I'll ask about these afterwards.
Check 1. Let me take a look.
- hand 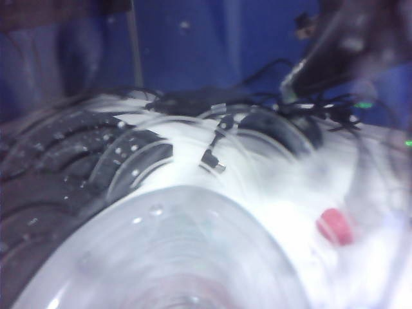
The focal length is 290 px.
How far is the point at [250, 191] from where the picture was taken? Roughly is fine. I'd say 27 cm.
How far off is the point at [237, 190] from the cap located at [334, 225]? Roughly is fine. I'd say 9 cm.
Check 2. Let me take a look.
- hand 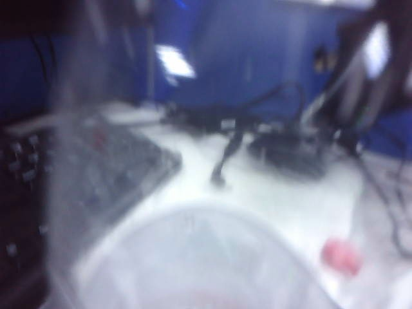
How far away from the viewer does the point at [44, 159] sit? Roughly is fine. I'd say 26 cm.
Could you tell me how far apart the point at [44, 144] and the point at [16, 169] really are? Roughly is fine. Approximately 4 cm.
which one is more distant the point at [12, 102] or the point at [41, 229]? It's the point at [12, 102].
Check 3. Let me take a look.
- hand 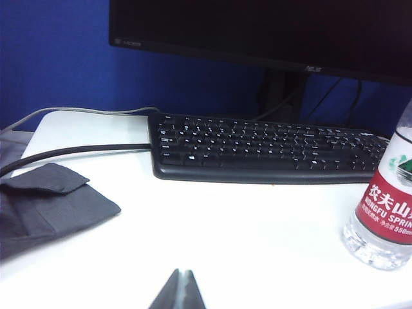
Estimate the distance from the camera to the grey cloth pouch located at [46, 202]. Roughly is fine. Around 26 cm.
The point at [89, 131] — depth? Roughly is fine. That's 44 cm.
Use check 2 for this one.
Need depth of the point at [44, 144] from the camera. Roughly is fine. I'd say 28 cm.
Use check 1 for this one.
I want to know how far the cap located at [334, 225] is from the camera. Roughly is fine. About 24 cm from the camera.
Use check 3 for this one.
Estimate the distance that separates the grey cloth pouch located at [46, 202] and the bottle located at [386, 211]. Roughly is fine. Approximately 30 cm.
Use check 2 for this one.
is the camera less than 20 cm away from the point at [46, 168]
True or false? False.
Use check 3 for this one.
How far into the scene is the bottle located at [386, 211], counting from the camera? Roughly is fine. That's 26 cm.
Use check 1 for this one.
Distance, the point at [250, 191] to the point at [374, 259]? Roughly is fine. About 11 cm, straight-line.
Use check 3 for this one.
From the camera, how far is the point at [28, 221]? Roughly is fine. Roughly 24 cm from the viewpoint.
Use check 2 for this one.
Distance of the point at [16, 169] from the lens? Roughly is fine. 24 cm.
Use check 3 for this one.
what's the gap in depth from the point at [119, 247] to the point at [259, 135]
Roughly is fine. Estimated 20 cm.
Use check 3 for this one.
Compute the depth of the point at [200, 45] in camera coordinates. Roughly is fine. Maybe 40 cm.
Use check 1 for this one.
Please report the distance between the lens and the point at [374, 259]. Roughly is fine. The point at [374, 259] sits about 22 cm away.
